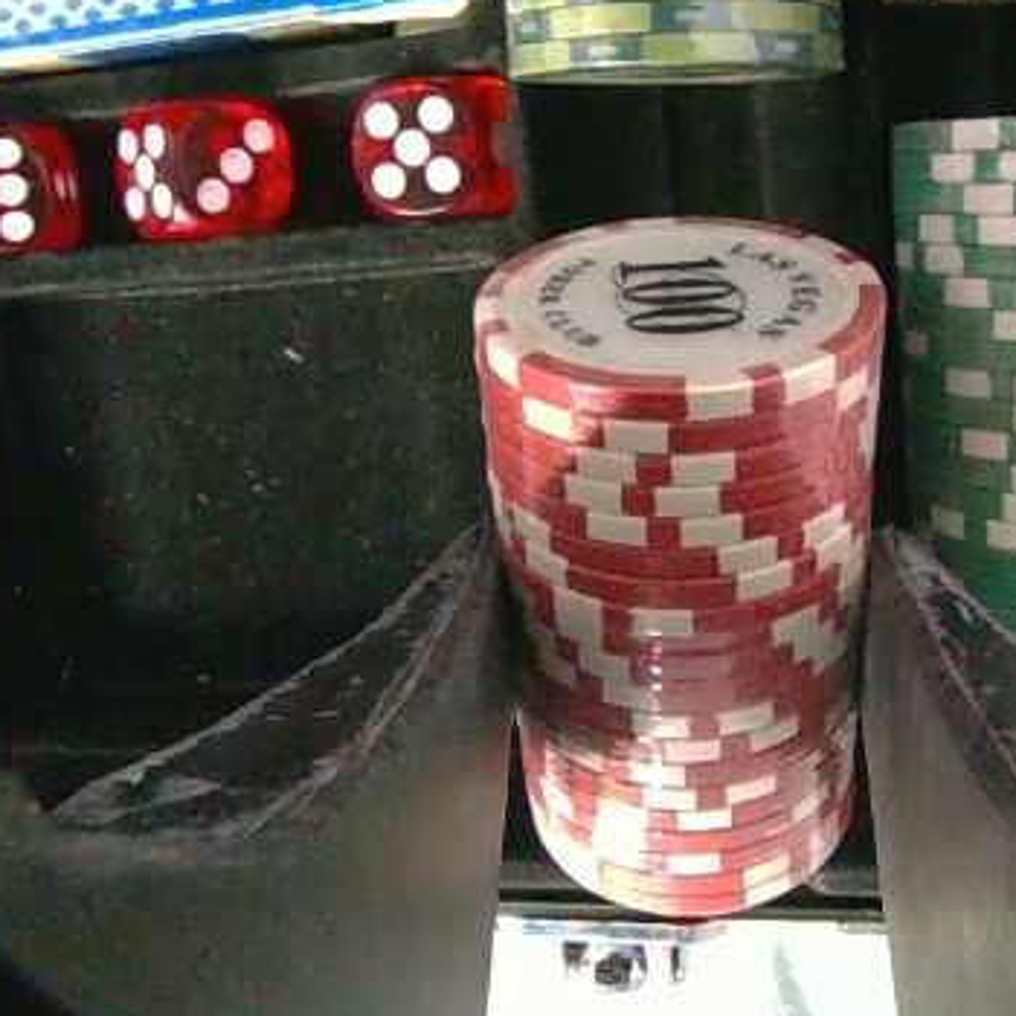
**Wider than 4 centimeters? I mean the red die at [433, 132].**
Nope

